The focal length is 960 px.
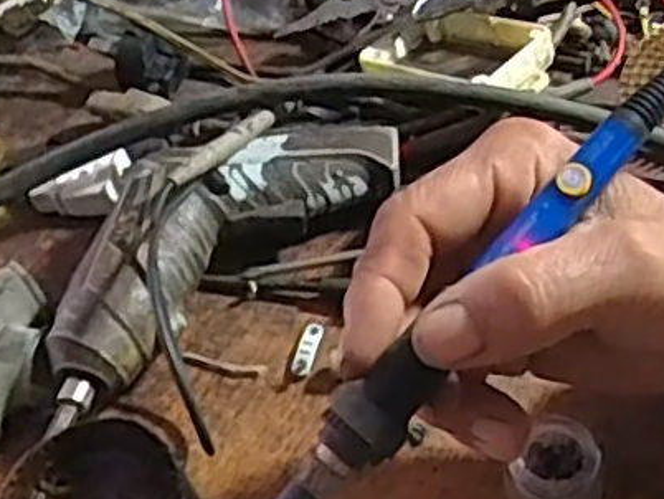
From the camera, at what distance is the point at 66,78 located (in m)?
0.554

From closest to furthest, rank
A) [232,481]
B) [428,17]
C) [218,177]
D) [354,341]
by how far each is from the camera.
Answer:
[354,341] → [232,481] → [218,177] → [428,17]

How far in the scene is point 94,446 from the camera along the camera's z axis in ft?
1.153

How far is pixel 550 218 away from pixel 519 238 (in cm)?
1.0

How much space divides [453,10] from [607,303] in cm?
29.5

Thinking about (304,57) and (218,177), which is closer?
(218,177)

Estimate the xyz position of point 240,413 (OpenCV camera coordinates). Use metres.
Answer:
(-0.034, 0.063, 0.385)

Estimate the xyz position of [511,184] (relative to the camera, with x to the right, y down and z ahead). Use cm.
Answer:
(5.1, -1.8, 26.8)

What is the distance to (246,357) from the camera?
1.325 ft

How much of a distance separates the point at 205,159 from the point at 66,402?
4.29 inches

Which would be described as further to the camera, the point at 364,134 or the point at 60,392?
the point at 364,134

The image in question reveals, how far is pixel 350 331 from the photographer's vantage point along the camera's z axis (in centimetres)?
25.6

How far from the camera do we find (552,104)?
0.433 m

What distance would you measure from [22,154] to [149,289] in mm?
154

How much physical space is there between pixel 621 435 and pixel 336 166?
0.171 meters

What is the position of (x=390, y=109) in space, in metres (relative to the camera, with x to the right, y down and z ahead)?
(0.030, -0.070, 0.483)

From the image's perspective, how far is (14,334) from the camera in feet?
1.292

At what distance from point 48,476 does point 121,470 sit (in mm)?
23

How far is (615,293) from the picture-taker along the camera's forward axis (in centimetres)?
24.0

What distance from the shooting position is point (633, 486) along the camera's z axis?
33.7 cm

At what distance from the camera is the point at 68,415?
37.1cm

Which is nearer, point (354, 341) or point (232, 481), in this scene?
point (354, 341)

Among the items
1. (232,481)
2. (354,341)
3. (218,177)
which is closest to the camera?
(354,341)
